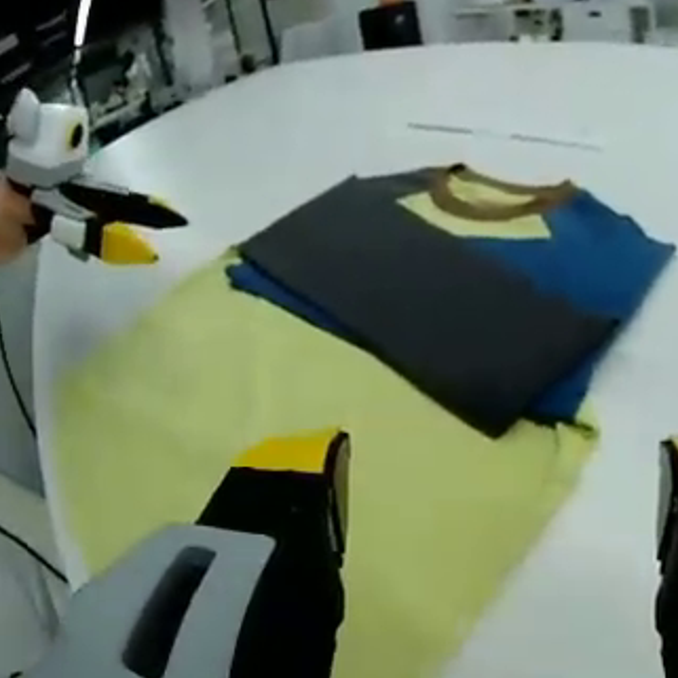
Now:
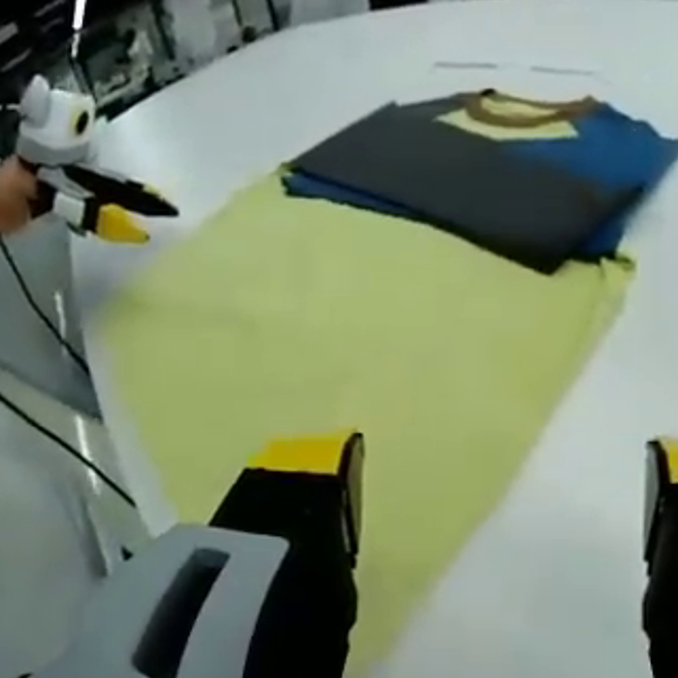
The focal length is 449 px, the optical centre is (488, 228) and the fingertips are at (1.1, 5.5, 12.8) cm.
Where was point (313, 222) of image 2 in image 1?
[252, 329]
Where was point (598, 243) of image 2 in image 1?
[556, 402]
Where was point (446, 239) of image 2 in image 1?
[388, 375]
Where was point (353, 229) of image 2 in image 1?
[291, 345]
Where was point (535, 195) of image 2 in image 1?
[491, 324]
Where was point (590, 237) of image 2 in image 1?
[547, 392]
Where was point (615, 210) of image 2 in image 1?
[580, 356]
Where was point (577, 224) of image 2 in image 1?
[534, 373]
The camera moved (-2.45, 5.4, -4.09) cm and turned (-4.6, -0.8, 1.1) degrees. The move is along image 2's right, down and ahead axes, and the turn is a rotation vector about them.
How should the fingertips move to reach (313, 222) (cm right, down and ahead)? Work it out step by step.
In image 1: (252, 329)
Lens distortion: too large to triangulate
Depth by eye ≈ 32.1 cm
Right of the camera ≈ -13.2 cm
Down from the camera ≈ -0.4 cm
From the fingertips = (right, down, depth) - fingertips = (-13.2, -0.4, 32.1) - (1.1, 5.5, 12.8) = (-14.3, -5.9, 19.3) cm
Is that point where the fingertips would close? no
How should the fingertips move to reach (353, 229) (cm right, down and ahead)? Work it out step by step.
In image 1: (291, 345)
Lens distortion: too large to triangulate
Depth by eye ≈ 30.4 cm
Right of the camera ≈ -9.4 cm
Down from the camera ≈ 0.1 cm
From the fingertips = (right, down, depth) - fingertips = (-9.4, 0.1, 30.4) - (1.1, 5.5, 12.8) = (-10.5, -5.4, 17.6) cm
Is that point where the fingertips would close? no
